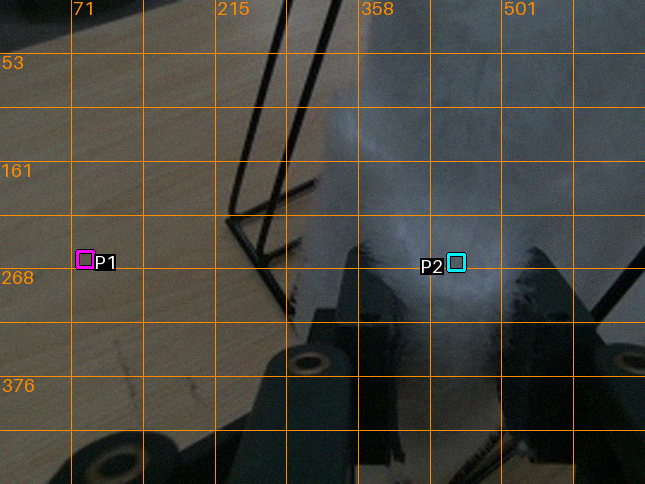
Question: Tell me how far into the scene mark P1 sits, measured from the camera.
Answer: 25.8 centimeters

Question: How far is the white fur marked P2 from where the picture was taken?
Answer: 8.7 centimeters

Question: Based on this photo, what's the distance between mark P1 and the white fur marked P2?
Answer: 21.6 centimeters

